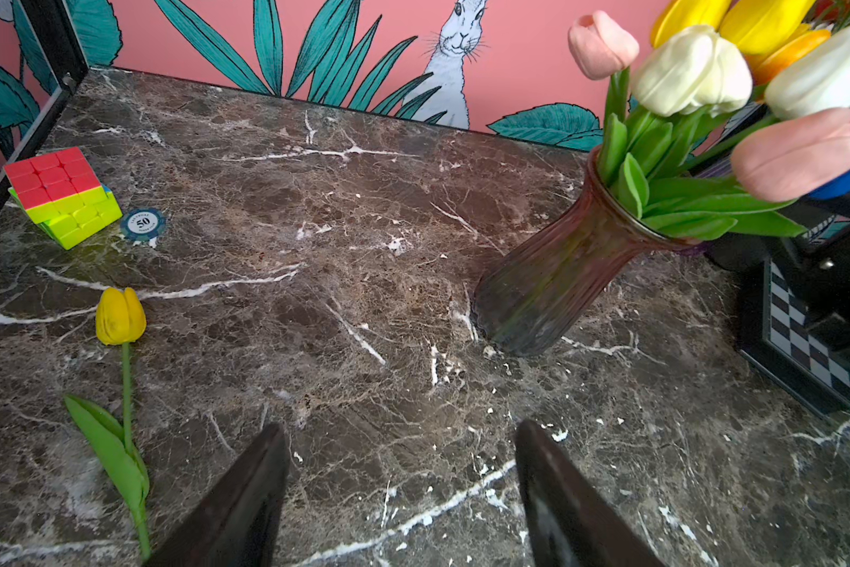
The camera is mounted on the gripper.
Q: Please identify which of the colour cube and the tulip at (606,49) is closest to the gripper fingertips.
A: The tulip is the nearer one.
